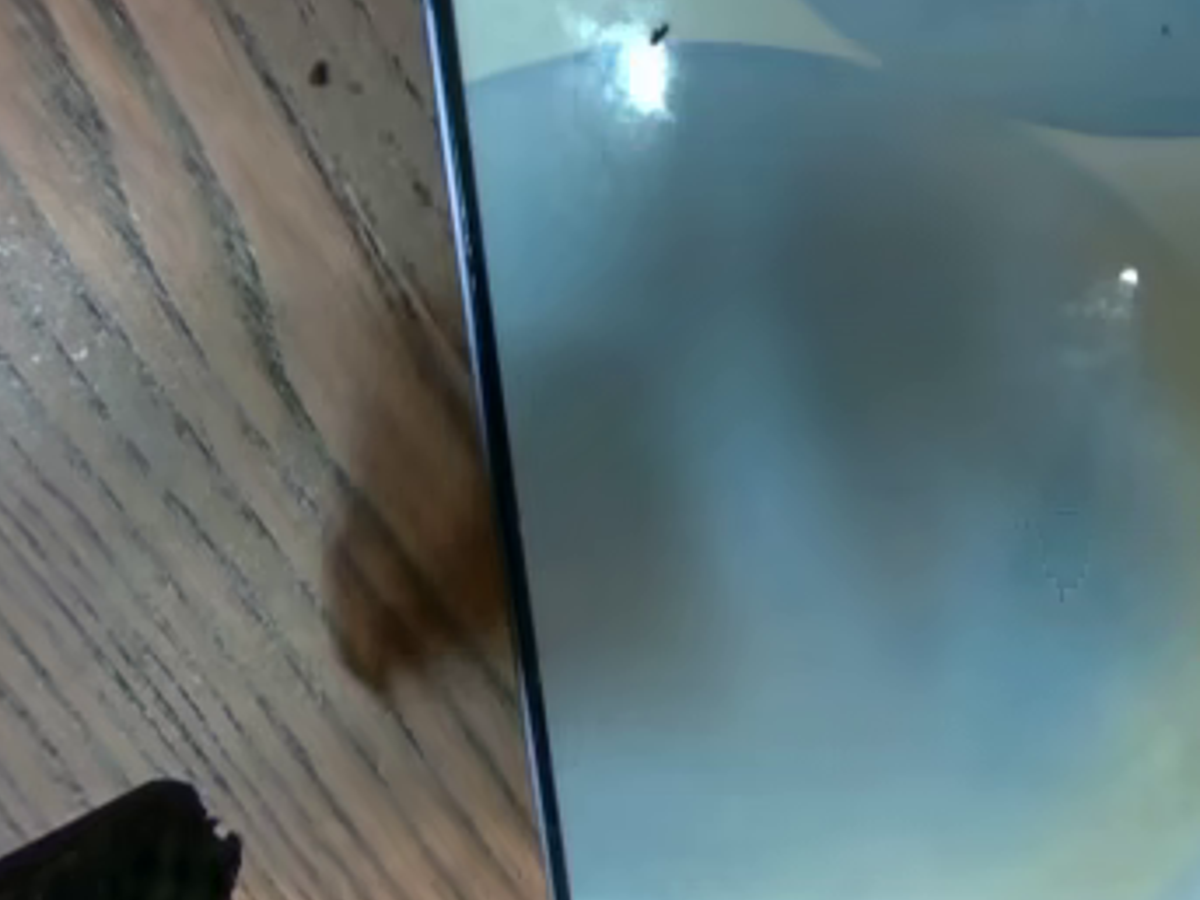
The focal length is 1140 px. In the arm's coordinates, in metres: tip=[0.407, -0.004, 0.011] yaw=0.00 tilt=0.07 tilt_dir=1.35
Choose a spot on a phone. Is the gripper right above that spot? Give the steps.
Phone: pixel (981, 446)
Where the gripper would land: (761, 781)
Offset right in the picture ≈ 0.017 m
Offset up in the picture ≈ 0.034 m
Picture right, in the arm's axes = (cos(yaw), sin(yaw)) = (cos(0.00), sin(0.00)) = (1.000, 0.000)
Picture up, in the arm's axes = (-sin(yaw), cos(yaw)) = (0.000, 1.000)
Move = offset right * picture right + offset up * picture up = 0.017 * (1.000, 0.000) + 0.034 * (0.000, 1.000) = (0.017, 0.034) m
New position = tip + move = (0.407, -0.004) + (0.017, 0.034) = (0.424, 0.030) m
Distance to move = sqrt(0.017^2 + 0.034^2) = 0.038 m
Lined up (within 0.02 m)? 0.038 >= 0.02, so no
